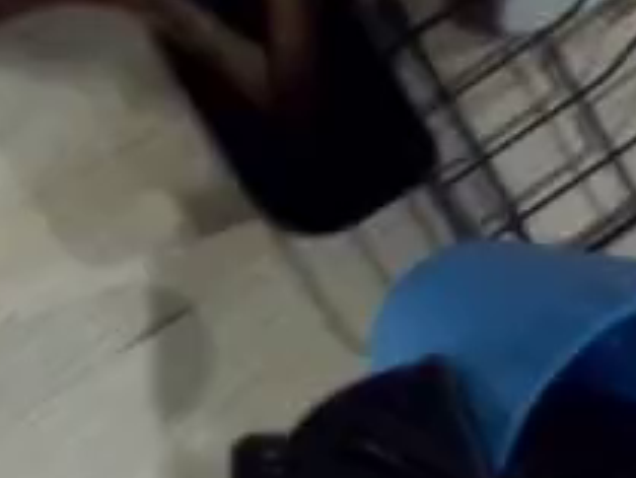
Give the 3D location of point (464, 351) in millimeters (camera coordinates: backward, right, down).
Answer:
(-201, 26, 20)

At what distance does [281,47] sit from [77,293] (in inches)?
5.74

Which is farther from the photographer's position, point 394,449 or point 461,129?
point 461,129

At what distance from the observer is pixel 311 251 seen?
1.455ft

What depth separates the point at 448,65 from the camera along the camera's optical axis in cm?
45.2

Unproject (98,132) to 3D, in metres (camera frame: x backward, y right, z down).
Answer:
(-0.428, -0.085, -0.041)

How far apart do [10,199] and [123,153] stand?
0.05 metres

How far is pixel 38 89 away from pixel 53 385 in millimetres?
115

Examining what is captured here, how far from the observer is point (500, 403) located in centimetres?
18.5

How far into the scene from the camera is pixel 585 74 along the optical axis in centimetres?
46.4

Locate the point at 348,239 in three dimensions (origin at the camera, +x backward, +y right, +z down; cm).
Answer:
(-44.7, 1.2, 0.0)

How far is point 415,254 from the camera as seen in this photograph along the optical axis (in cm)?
45.1

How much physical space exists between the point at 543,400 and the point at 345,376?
263 millimetres

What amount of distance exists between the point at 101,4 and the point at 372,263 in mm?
199

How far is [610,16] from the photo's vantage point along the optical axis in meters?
0.47

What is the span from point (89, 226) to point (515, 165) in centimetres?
17.1

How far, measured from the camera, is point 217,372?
17.17 inches

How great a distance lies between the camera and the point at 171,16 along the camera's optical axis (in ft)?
0.98

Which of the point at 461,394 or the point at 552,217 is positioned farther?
the point at 552,217

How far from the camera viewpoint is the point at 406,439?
6.69 inches

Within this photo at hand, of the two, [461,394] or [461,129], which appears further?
[461,129]
